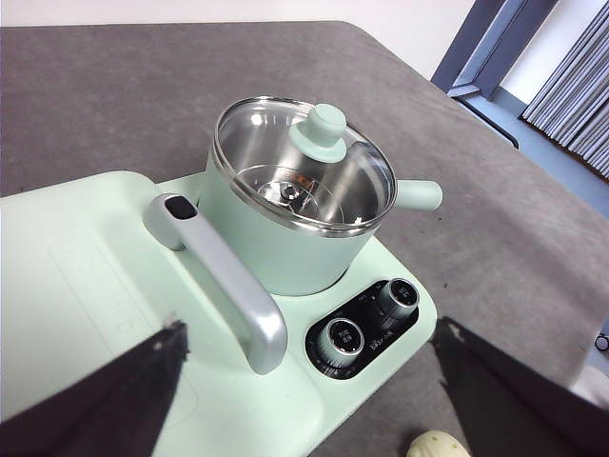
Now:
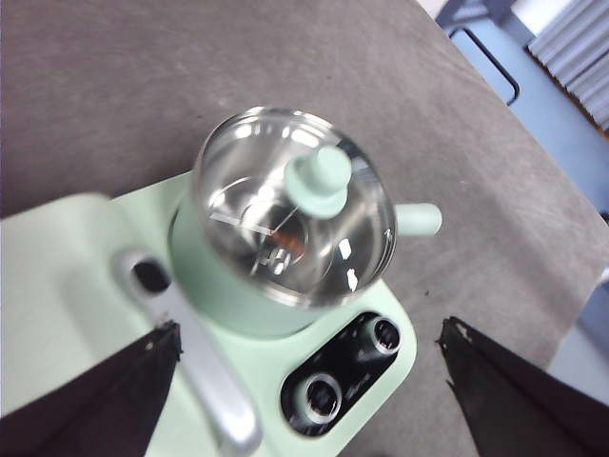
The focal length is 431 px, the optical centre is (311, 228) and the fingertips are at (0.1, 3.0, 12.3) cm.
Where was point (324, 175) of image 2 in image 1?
[323, 122]
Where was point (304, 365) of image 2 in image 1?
[327, 317]
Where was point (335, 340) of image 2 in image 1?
[355, 301]
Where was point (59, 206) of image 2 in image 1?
[101, 177]
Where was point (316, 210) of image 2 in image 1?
[319, 156]
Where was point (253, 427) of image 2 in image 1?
[280, 326]
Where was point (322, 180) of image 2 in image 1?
[321, 126]
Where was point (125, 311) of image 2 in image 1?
[159, 249]
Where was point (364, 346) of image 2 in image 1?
[384, 305]
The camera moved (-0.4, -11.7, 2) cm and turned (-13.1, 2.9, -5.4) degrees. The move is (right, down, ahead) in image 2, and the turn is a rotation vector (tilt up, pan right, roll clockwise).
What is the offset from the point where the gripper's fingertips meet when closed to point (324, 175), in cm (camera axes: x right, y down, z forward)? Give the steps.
Same point in image 1: (323, 122)
Lens distortion: small
Corrected for the turn = (323, 122) rotated by (13.1, -2.9, 5.4) degrees = (317, 10)
Disparity in y = 10 - 175 = -165 px
Pixels from centre = 10 - 228 = -218 px
Depth = (focal length × move down - pixels from centre × move ahead) / disparity = (431 × (-11.7) - (-218) × 2) / (-165) = (-5042.7 - (-436)) / (-165) = -4606.7 / (-165) = 27.9 cm
Right of the camera = (x - centre x) × depth / focal length = (324 - 311) × 27.9 / 431 = 0.8 cm
Down from the camera = (y - centre y) × depth / focal length = (175 - 228) × 27.9 / 431 = -3.4 cm
From the fingertips = (right, down, depth) - fingertips = (0.8, -3.4, 27.9) - (0.1, 3.0, 12.3) = (0.7, -6.4, 15.6) cm
Would the fingertips close on that exact spot? no
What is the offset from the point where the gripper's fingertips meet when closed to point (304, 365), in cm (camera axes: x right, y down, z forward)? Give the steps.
Same point in image 1: (327, 317)
Lens distortion: small
Corrected for the turn = (327, 317) rotated by (13.1, -2.9, 5.4) degrees = (301, 217)
Disparity in y = 217 - 365 = -148 px
Pixels from centre = 217 - 228 = -11 px
Depth = (focal length × move down - pixels from centre × move ahead) / disparity = (431 × (-11.7) - (-11) × 2) / (-148) = (-5042.7 - (-22)) / (-148) = -5020.7 / (-148) = 33.9 cm
Right of the camera = (x - centre x) × depth / focal length = (304 - 311) × 33.9 / 431 = -0.6 cm
Down from the camera = (y - centre y) × depth / focal length = (365 - 228) × 33.9 / 431 = 10.8 cm
From the fingertips = (right, down, depth) - fingertips = (-0.6, 10.8, 33.9) - (0.1, 3.0, 12.3) = (-0.7, 7.8, 21.6) cm
Would the fingertips close on that exact spot? no
